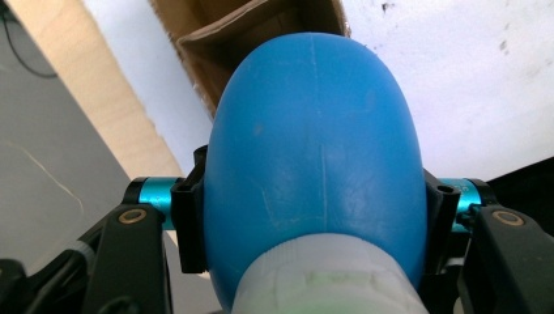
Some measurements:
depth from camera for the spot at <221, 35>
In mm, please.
209
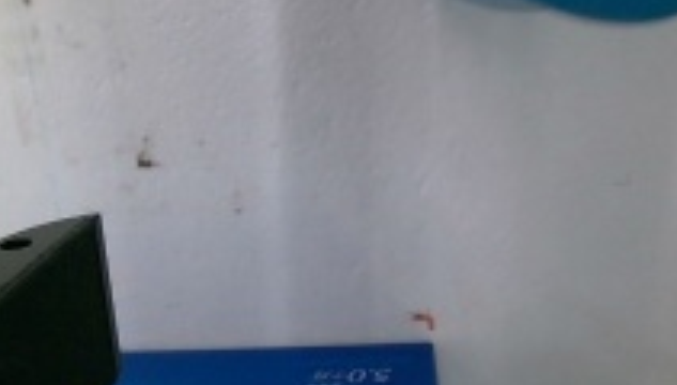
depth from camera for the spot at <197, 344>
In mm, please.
313
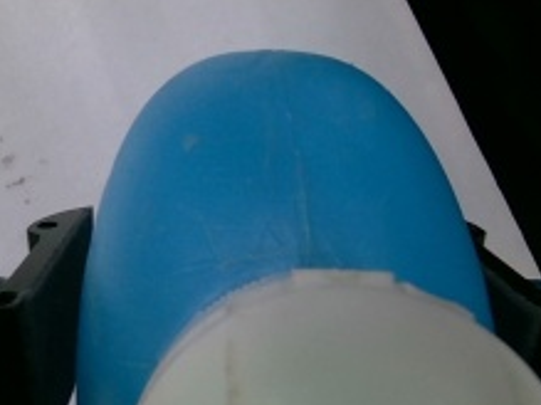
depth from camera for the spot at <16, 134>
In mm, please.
219
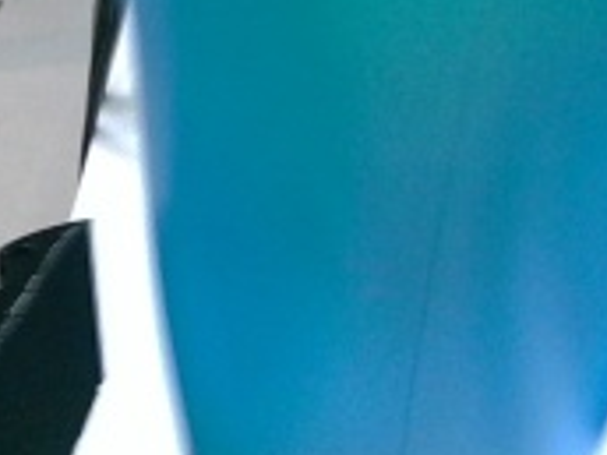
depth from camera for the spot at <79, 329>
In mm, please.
92
